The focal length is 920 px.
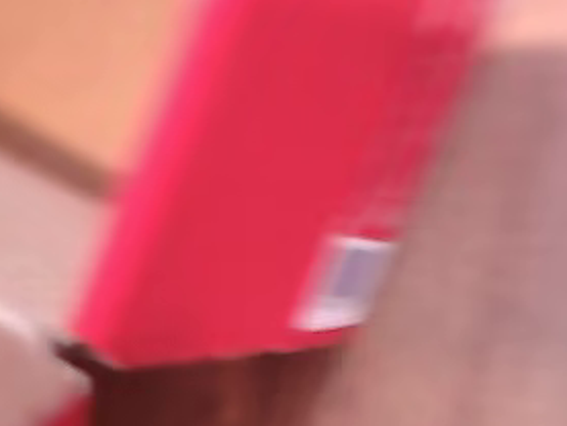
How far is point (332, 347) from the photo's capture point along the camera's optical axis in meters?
0.22

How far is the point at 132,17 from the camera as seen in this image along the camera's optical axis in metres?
0.25

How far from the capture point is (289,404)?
0.716 feet

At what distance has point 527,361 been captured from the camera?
7.93 inches

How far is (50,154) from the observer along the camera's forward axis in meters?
0.25

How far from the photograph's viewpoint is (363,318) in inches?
8.45

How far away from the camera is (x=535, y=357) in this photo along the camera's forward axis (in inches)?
7.91

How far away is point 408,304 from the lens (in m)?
0.21

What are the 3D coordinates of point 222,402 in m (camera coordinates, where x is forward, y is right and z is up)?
(0.224, -0.015, -0.047)

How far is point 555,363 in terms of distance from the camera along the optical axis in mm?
199

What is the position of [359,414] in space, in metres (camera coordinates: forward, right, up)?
(0.212, 0.018, -0.047)
